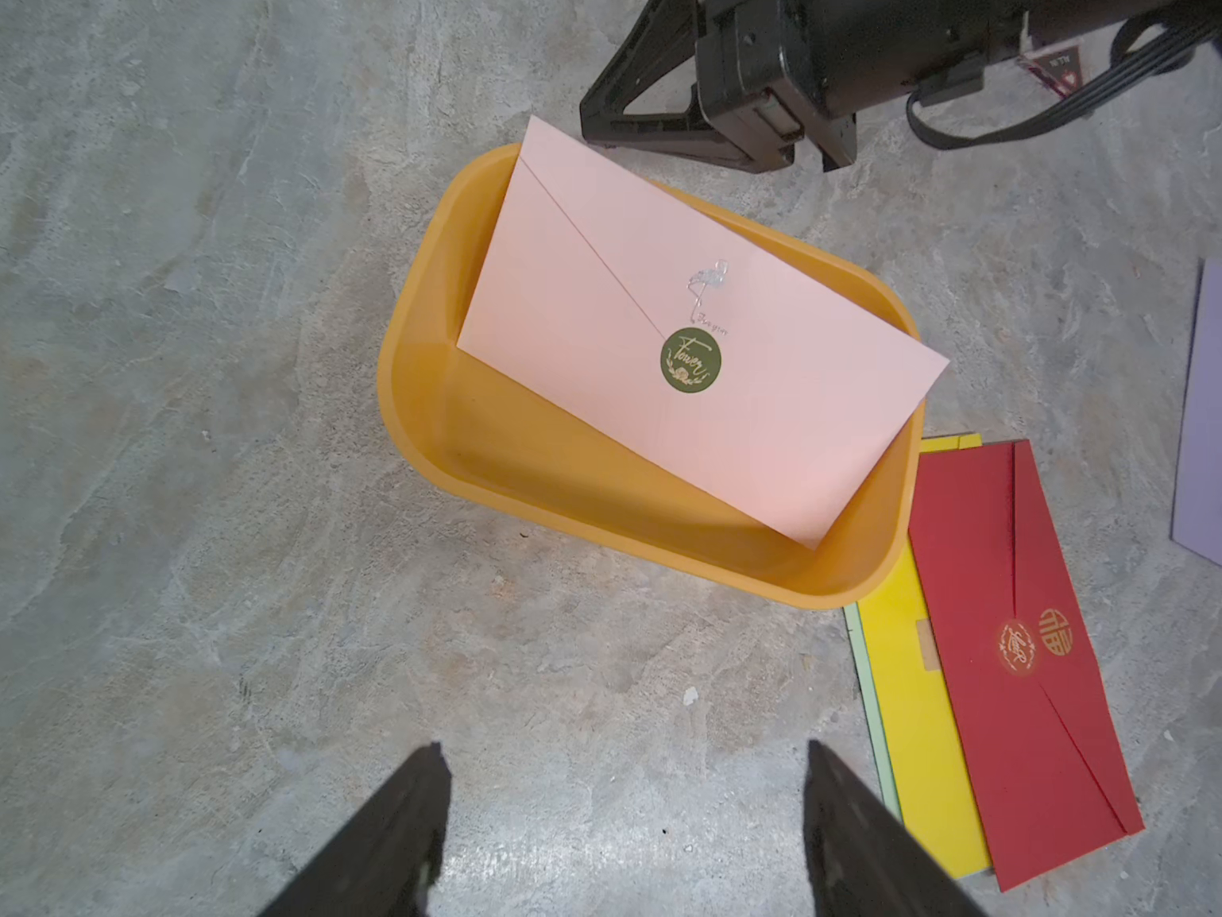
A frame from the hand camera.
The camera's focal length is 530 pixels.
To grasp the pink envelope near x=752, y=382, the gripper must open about 11 cm.
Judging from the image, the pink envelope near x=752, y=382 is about 22 cm long.
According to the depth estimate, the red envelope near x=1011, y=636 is 31 cm from the camera.
